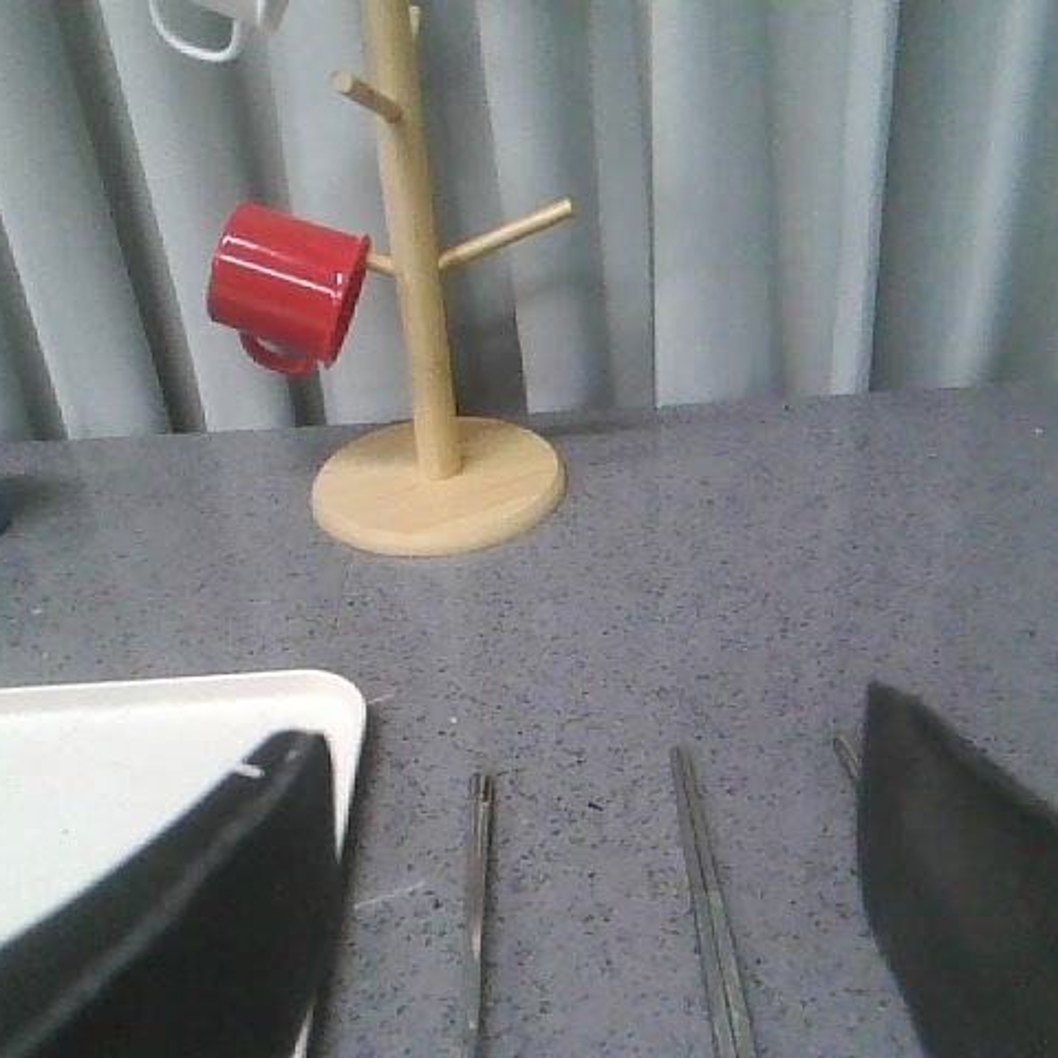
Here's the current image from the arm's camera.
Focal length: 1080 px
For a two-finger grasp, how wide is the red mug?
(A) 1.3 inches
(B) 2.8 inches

B

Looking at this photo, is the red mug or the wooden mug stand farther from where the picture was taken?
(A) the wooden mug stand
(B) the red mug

A

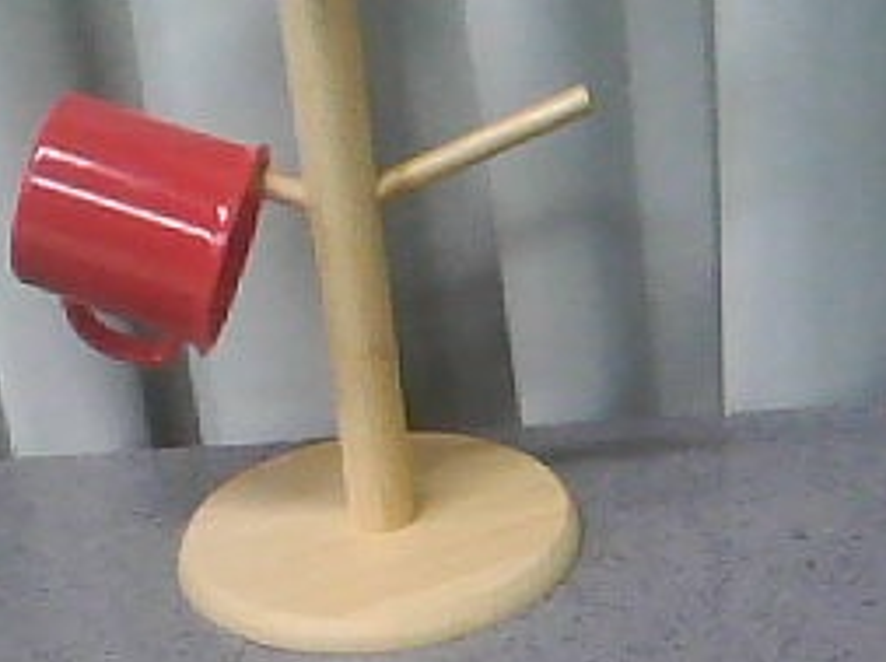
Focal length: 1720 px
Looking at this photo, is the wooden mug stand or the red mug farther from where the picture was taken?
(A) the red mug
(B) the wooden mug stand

B

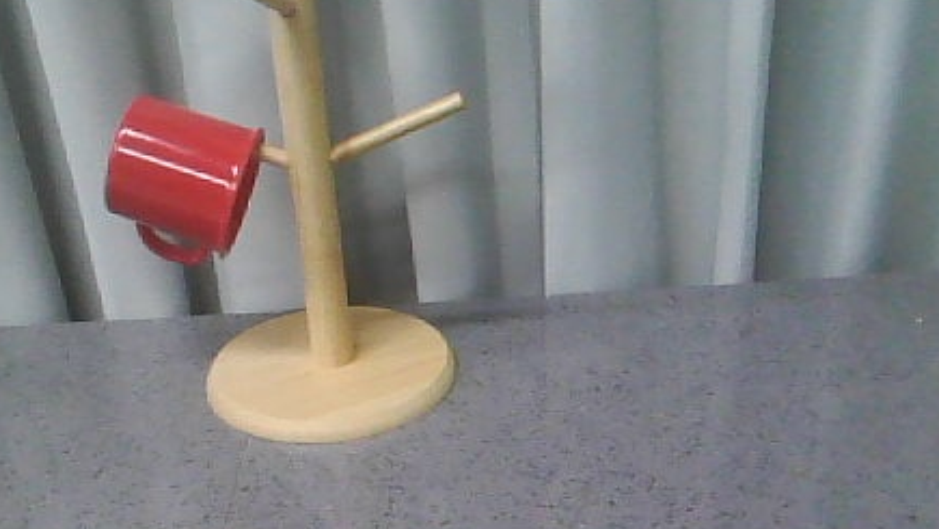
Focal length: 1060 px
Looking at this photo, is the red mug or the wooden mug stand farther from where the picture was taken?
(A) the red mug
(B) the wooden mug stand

B

